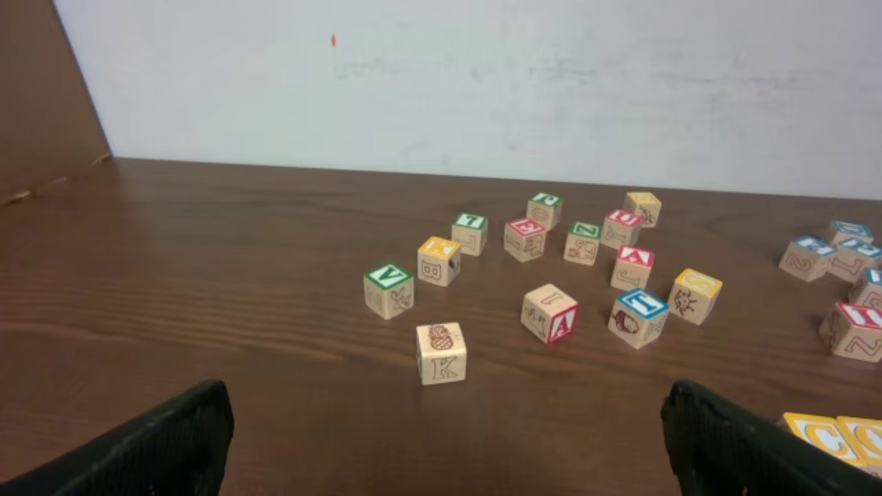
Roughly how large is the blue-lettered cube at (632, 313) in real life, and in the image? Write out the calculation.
Real size ≈ 4.0 cm
Endpoints: (615, 303), (661, 332)
Size in the image = sqrt((661 - 615)^2 + (332 - 303)^2) = 54 px
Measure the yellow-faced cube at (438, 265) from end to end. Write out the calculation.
Real size ≈ 4.2 cm
Endpoints: (438, 237), (438, 284)
Size in the image = 284 - 237 = 47 px
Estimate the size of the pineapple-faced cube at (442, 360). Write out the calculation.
Real size ≈ 4.0 cm
Endpoints: (438, 324), (445, 382)
Size in the image = sqrt((445 - 438)^2 + (382 - 324)^2) = 58 px
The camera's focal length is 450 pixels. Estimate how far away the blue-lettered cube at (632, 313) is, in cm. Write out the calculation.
Depth = focal length * real size / size in the image = 450 * 4.0 / 54 = 33.3 cm
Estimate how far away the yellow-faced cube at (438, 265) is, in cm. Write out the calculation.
Depth = focal length * real size / size in the image = 450 * 4.2 / 47 = 40.2 cm
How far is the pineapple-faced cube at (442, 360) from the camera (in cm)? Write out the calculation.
Depth = focal length * real size / size in the image = 450 * 4.0 / 58 = 31.0 cm
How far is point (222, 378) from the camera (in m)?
0.31
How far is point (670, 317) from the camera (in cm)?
37.4
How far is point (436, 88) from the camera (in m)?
0.57
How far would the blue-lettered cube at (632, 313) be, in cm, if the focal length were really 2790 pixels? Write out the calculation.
Depth = focal length * real size / size in the image = 2790 * 4.0 / 54 = 206.7 cm
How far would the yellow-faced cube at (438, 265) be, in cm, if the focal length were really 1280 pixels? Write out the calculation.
Depth = focal length * real size / size in the image = 1280 * 4.2 / 47 = 114.4 cm
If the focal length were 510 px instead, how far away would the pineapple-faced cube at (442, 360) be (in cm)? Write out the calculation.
Depth = focal length * real size / size in the image = 510 * 4.0 / 58 = 35.2 cm
